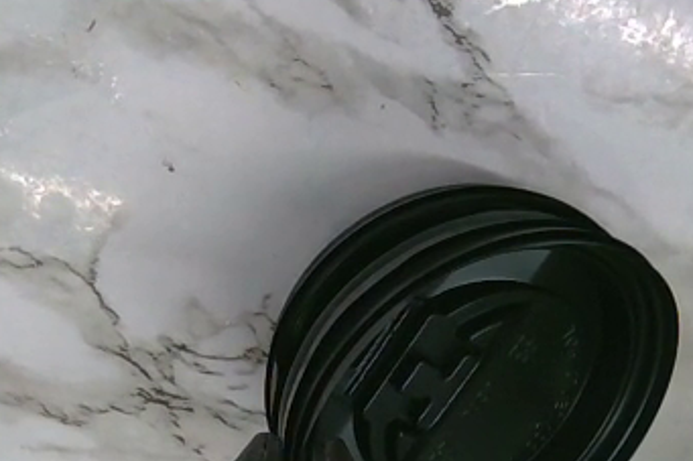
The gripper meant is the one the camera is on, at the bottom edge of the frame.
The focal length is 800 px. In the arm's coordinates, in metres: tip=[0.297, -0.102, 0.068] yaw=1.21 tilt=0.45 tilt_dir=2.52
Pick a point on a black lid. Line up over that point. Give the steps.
Black lid: pixel (474, 338)
Going straight down, the gripper lands at: (294, 428)
Offset right in the picture ≈ 0.038 m
Offset up in the picture ≈ 0.011 m
Picture right, in the arm's axes = (cos(yaw), sin(yaw)) = (cos(1.21), sin(1.21)) = (0.353, 0.936)
Picture up, in the arm's axes = (-sin(yaw), cos(yaw)) = (-0.936, 0.353)
Move = offset right × picture right + offset up × picture up = 0.038 × (0.353, 0.936) + 0.011 × (-0.936, 0.353) = (0.003, 0.039) m
New position = tip + move = (0.297, -0.102) + (0.003, 0.039) = (0.300, -0.063) m
Length of the move = √(0.003² + 0.039²) = 0.039 m
Lined up before moving (within 0.02 m)? 0.039 ≥ 0.02, so no
